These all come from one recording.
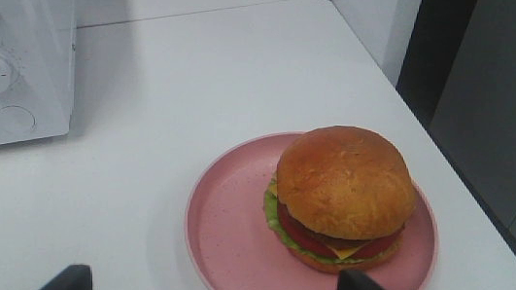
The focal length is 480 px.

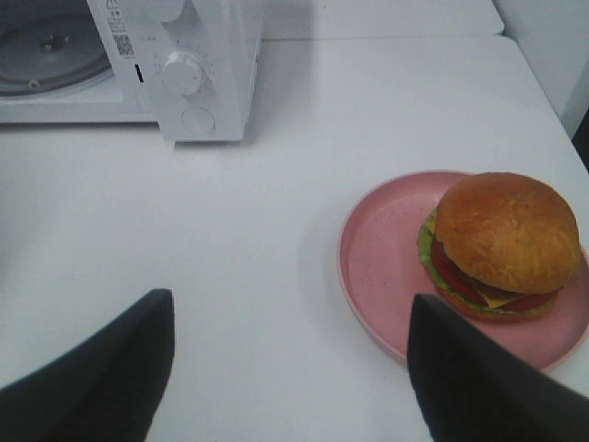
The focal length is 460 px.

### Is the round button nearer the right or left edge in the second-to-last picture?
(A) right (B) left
B

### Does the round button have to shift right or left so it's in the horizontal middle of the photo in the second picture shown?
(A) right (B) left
A

